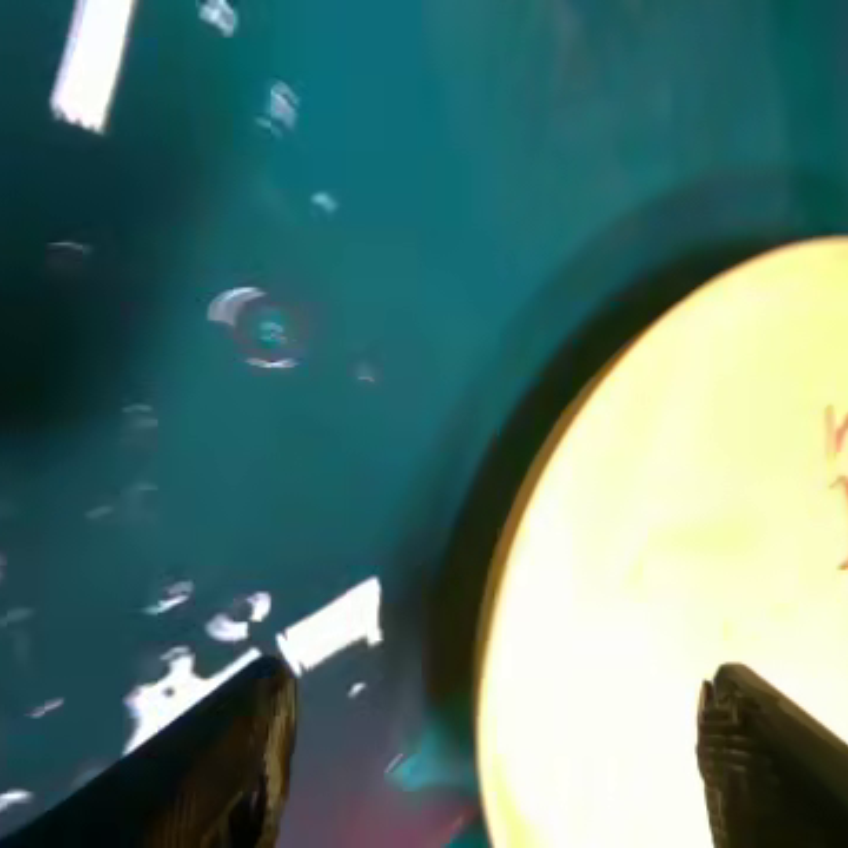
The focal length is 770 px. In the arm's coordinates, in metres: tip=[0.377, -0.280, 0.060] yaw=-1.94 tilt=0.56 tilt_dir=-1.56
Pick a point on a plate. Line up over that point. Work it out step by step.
Plate: at (792, 514)
Going straight down, the gripper lands at: (338, 530)
Gap right in the image ≈ 0.114 m
Gap up in the image ≈ -0.014 m, ignoring height (the point only appears above the landing spot because of the viewpoint)
Image right, in the arm's axes = (cos(yaw), sin(yaw)) = (cos(-1.94), sin(-1.94)) = (-0.361, -0.933)
Image up, in the arm's axes = (-sin(yaw), cos(yaw)) = (0.933, -0.361)
Move = gap right · image right + gap up · image up = 0.114 · (-0.361, -0.933) + (-0.014) · (0.933, -0.361) = (-0.054, -0.101) m
New position = tip + move = (0.377, -0.280) + (-0.054, -0.101) = (0.323, -0.381) m
Distance to move = √((-0.054)² + (-0.101)²) = 0.115 m
Lined up already (within 0.02 m)? 0.115 ≥ 0.02, so no
